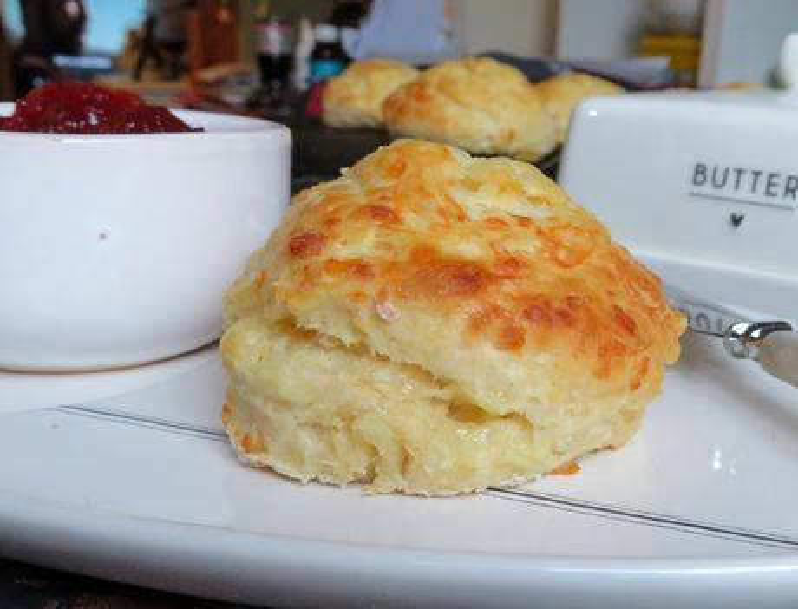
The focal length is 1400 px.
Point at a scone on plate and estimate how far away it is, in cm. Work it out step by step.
Location: (441, 328)
Edges: (222, 346), (677, 314)
Apparent span = √((677 - 222)² + (346 - 314)²) = 456 px
Actual span ≈ 7.3 cm
Depth = focal length · actual span / apparent span = 1400 · 7.3 / 456 = 22.4 cm
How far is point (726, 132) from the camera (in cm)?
27.4
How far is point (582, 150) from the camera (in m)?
0.287
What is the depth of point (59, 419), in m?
0.233
